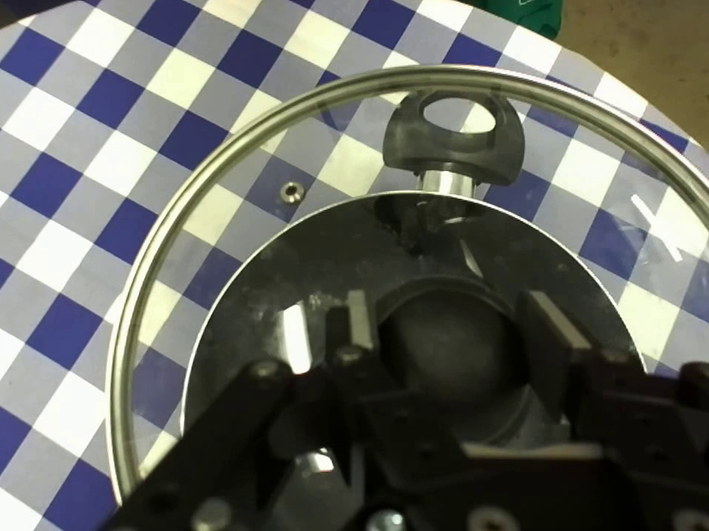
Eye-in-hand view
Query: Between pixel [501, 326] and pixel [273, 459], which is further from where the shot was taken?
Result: Pixel [501, 326].
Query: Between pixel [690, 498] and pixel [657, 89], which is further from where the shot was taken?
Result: Pixel [657, 89].
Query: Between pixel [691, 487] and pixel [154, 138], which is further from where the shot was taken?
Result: Pixel [154, 138].
